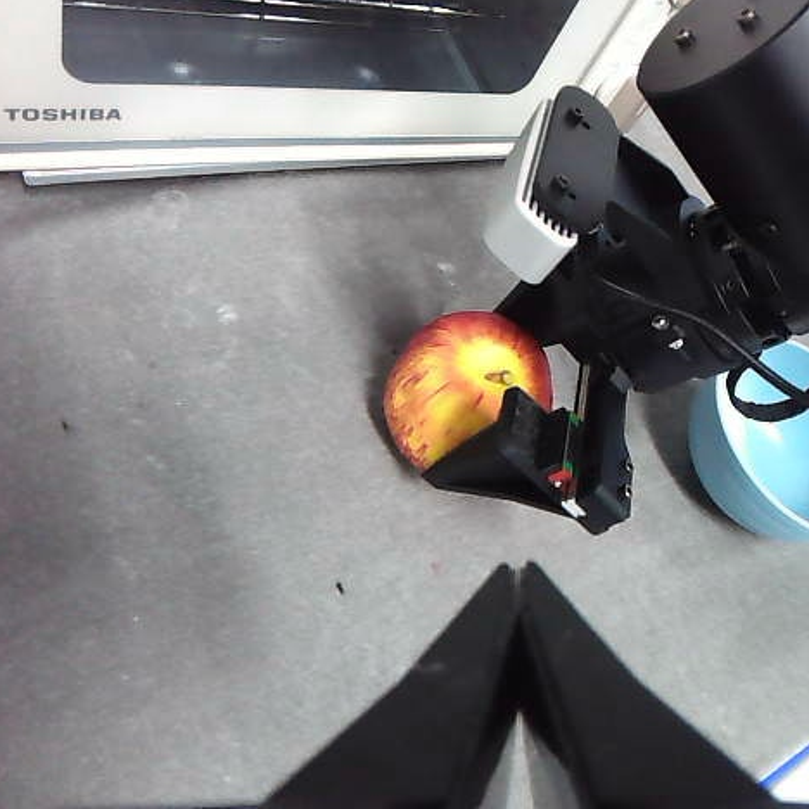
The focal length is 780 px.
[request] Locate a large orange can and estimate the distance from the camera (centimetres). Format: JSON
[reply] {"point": null, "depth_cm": null}
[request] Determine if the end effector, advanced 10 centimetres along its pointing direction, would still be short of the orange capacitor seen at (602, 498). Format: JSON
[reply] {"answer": null}
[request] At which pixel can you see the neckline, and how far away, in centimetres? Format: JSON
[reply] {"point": null, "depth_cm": null}
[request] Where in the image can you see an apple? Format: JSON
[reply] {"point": [464, 393]}
